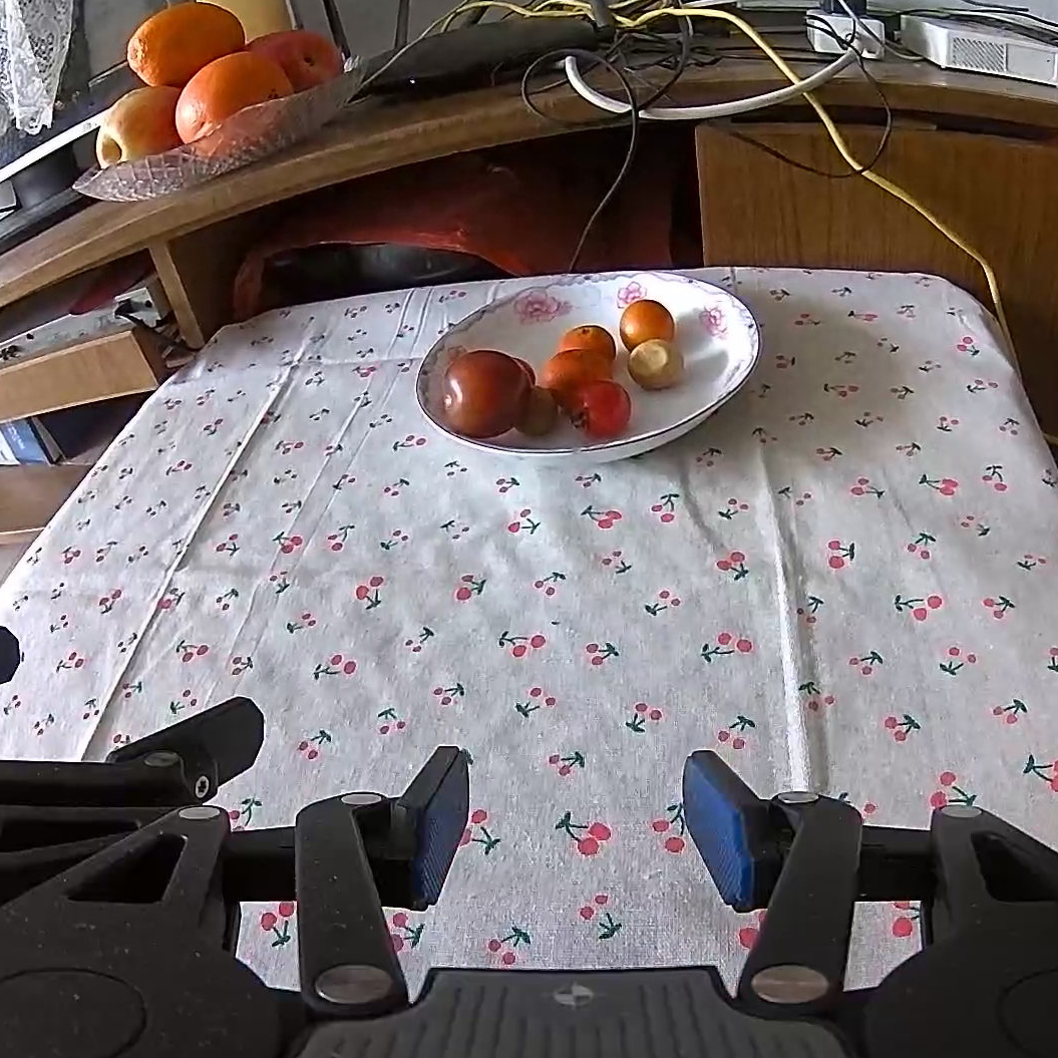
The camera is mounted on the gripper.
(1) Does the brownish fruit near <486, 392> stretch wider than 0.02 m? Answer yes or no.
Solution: Yes
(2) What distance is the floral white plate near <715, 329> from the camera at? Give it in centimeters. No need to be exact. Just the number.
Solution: 40
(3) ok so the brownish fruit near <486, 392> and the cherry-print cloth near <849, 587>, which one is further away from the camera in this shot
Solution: brownish fruit
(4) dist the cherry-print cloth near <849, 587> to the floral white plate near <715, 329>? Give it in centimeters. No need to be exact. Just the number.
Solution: 19
